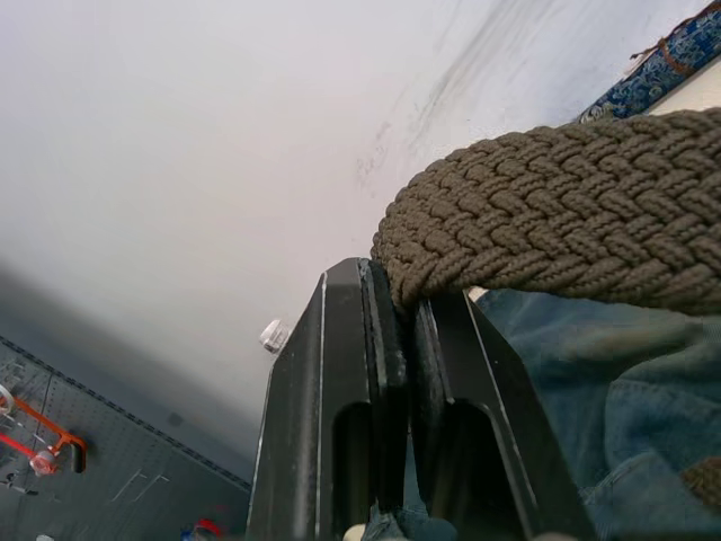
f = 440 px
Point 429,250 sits 7.1 cm from the camera.
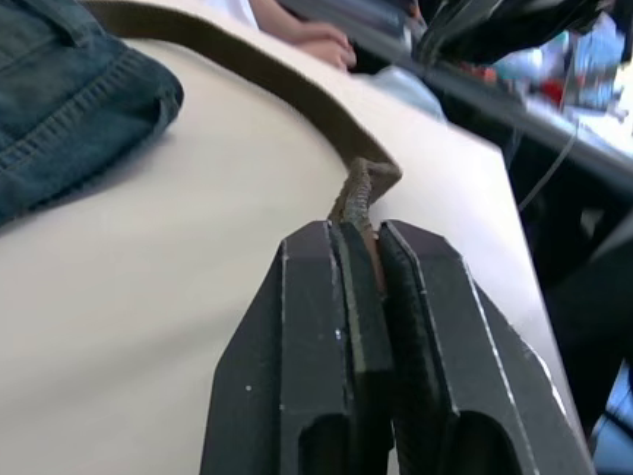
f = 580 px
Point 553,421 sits 6.0 cm from the camera.
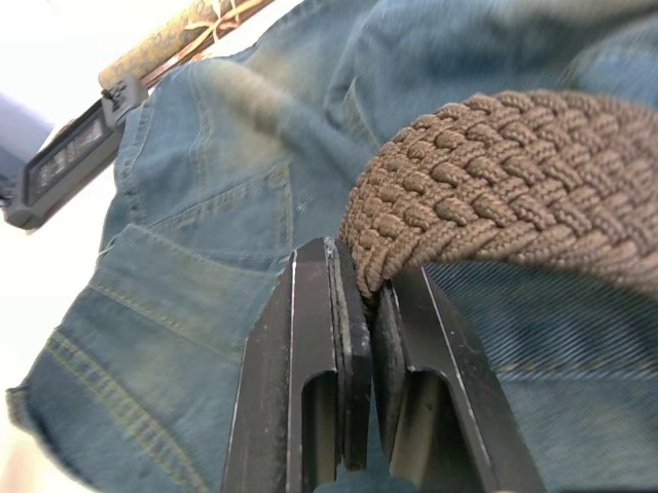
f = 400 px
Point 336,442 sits 6.3 cm from the camera.
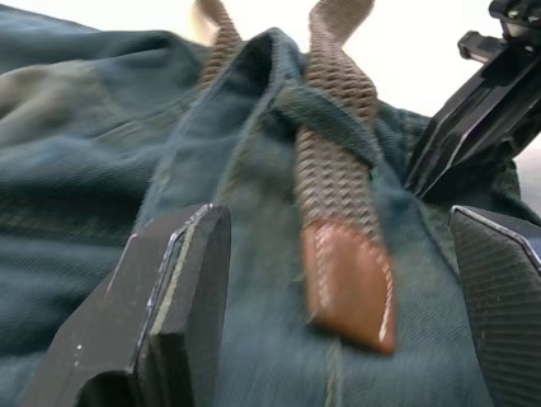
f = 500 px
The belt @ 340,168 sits 16.2 cm from the camera.
